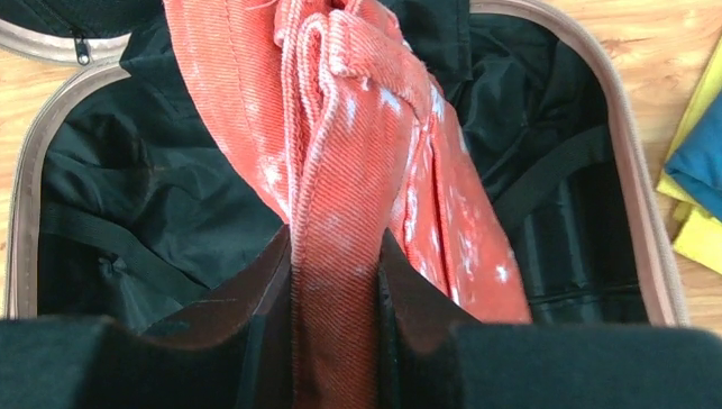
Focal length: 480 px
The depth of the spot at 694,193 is 341 mm.
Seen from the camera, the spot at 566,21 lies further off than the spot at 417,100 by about 171 mm.
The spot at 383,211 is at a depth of 113 mm.
